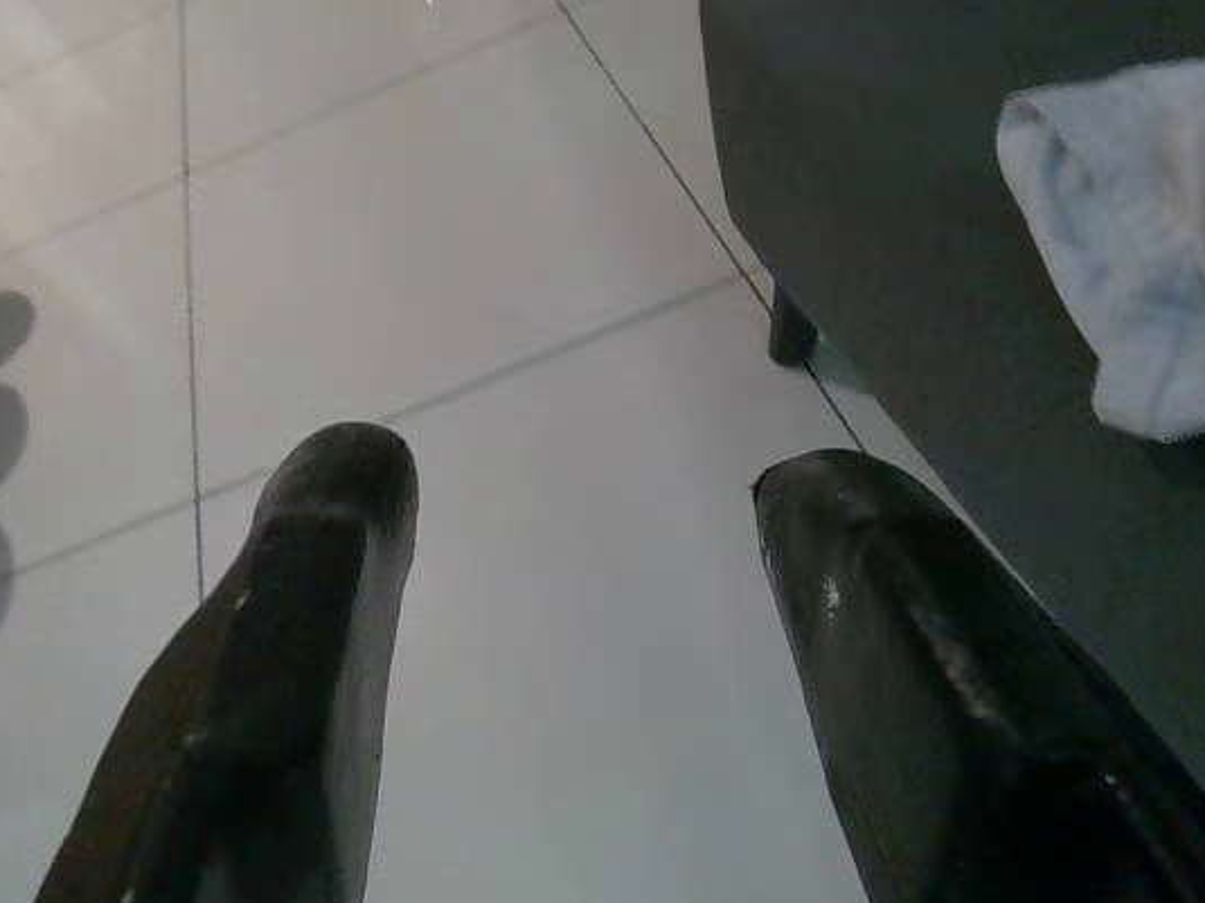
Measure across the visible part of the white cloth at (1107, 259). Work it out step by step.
Actual span ≈ 12.2 cm
Edge pixels: (1107, 79), (1107, 422)
Span in pixels = 422 − 79 = 343 px
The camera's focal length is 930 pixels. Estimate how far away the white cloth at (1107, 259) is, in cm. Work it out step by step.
Distance = focal length × actual span ÷ span in pixels = 930 × 12.2 ÷ 343 = 33.1 cm
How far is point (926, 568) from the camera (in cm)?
7.2
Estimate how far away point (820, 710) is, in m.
0.088
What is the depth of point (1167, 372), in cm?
28.4
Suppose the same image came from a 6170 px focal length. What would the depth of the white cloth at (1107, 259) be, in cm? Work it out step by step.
Distance = focal length × actual span ÷ span in pixels = 6170 × 12.2 ÷ 343 = 219.5 cm
